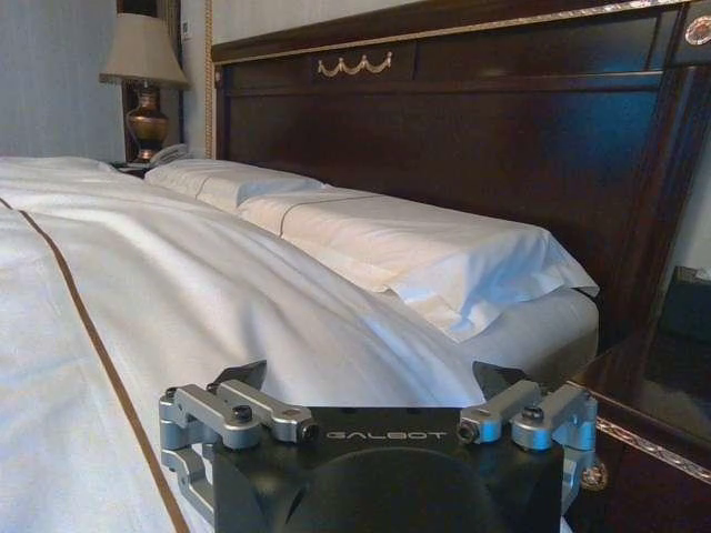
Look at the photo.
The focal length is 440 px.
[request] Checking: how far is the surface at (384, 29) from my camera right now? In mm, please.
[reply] About 1255 mm.
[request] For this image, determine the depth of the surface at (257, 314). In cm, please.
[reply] About 36.2 cm.
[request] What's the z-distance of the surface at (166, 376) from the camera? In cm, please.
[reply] About 28.9 cm.
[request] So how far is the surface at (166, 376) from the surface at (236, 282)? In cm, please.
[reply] About 12.7 cm.
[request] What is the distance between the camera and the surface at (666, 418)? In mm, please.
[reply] About 440 mm.
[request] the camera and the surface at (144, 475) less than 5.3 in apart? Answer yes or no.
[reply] No.
